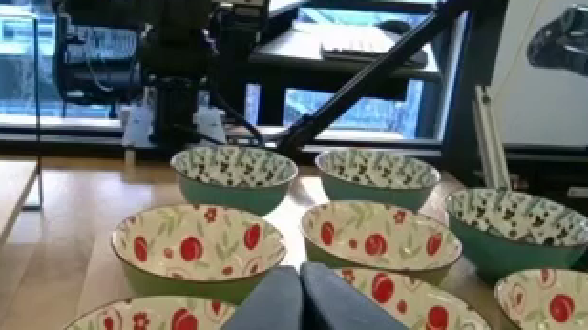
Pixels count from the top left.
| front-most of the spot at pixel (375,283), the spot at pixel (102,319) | The spot at pixel (102,319). |
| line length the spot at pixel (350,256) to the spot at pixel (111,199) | 10.0in. |
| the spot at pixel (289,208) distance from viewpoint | 25.2in. |
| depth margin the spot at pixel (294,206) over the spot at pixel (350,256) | 5.2in. |
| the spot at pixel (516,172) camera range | 32.7in. |
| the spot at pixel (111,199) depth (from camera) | 24.0in. |
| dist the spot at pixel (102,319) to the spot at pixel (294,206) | 13.2in. |
